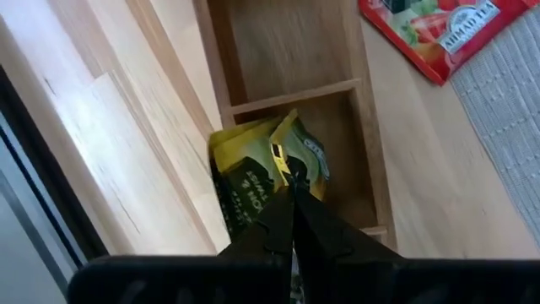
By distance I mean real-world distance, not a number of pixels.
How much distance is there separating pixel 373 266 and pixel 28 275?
324 mm

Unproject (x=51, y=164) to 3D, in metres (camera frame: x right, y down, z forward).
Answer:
(-0.185, 0.008, 0.226)

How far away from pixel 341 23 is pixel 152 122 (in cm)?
15.0

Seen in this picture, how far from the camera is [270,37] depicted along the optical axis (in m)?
0.17

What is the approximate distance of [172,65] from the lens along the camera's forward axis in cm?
19.6

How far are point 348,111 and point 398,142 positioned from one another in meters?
0.04

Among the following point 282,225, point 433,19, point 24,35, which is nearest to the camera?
point 282,225

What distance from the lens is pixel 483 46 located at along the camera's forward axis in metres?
0.16

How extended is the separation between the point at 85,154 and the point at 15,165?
55mm

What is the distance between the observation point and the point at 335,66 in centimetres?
17.0

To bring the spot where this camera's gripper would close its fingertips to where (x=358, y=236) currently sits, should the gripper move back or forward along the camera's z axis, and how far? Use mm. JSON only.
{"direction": "back", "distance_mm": 42}

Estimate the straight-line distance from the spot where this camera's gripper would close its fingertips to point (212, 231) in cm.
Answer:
12.7

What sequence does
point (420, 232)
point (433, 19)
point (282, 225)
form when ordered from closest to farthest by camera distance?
point (282, 225) → point (433, 19) → point (420, 232)

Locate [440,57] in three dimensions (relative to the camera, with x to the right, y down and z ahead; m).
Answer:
(0.099, -0.057, 0.160)

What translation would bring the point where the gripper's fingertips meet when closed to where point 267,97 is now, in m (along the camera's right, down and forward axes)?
(-0.013, -0.056, 0.069)

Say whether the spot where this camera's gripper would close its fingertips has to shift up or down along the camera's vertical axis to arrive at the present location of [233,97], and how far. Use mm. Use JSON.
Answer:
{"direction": "up", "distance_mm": 51}

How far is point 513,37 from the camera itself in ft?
0.51

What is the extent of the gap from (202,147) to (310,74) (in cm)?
9.4

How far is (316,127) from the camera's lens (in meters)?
0.17

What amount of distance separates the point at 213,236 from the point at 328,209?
6.05 inches

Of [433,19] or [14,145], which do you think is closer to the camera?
[433,19]

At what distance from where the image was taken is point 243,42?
17.7 cm

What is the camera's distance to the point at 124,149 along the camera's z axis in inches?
8.49

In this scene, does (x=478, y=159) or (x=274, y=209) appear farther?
(x=478, y=159)

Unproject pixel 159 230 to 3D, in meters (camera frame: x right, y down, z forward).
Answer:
(-0.092, 0.063, 0.224)

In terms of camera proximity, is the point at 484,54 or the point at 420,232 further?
the point at 420,232

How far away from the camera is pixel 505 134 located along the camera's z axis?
0.539 ft
